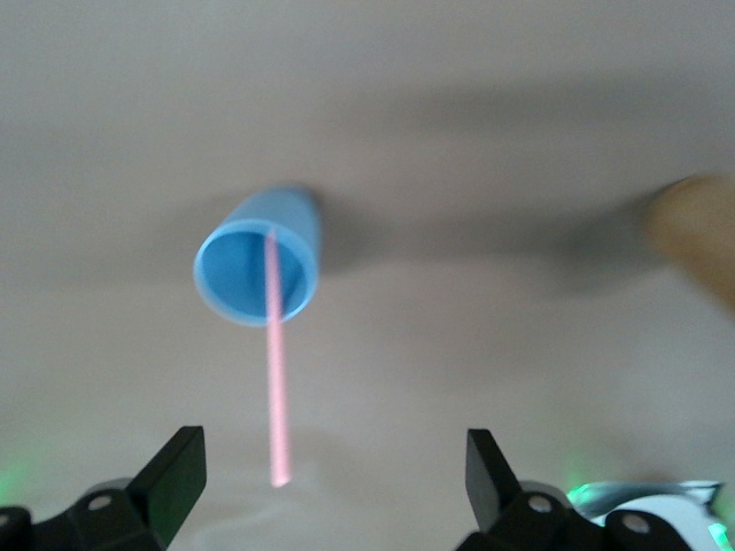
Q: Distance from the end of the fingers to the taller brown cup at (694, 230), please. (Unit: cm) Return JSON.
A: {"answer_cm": 32.2}
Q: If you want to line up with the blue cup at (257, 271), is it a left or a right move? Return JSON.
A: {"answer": "left"}
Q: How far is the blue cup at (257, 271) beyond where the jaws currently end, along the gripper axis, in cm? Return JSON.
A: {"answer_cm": 18.9}
